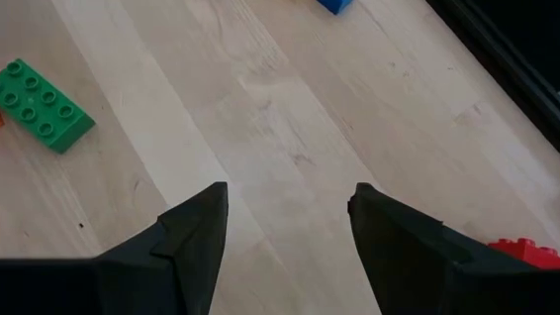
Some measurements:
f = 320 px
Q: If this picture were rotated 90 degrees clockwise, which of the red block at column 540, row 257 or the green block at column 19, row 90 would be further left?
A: The red block
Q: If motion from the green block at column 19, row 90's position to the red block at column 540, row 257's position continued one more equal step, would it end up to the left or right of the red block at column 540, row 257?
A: Right
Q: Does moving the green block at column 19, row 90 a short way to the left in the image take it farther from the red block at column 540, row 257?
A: Yes
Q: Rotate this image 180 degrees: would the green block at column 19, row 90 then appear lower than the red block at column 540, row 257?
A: Yes
